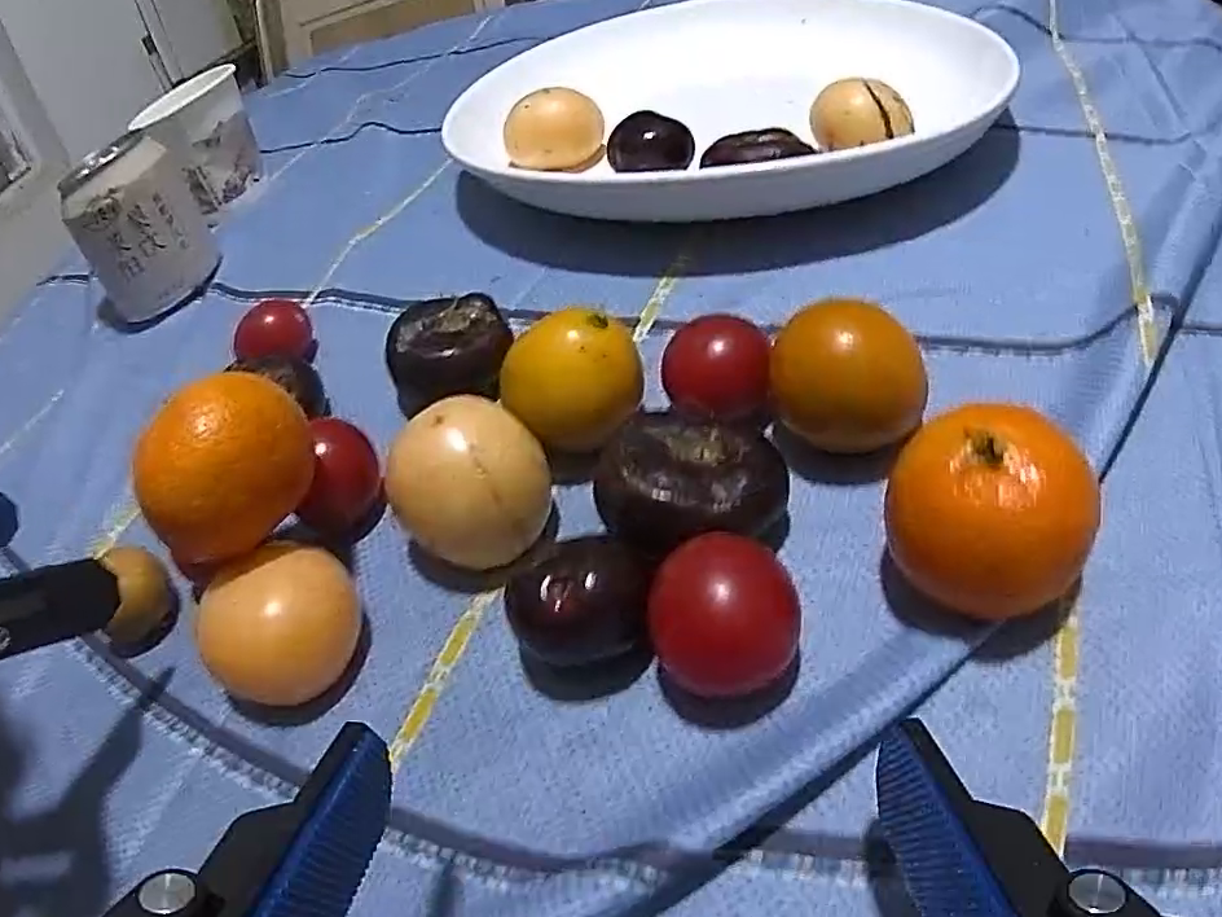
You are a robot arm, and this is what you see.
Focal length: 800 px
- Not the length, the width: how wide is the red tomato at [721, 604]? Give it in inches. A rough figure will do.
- 1 in.
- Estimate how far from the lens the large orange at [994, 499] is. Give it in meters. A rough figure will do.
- 0.14 m.
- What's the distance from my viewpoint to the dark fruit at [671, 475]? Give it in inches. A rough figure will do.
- 7 in.
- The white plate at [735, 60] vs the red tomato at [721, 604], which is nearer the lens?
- The red tomato.
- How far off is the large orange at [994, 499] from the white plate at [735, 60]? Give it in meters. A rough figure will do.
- 0.35 m.
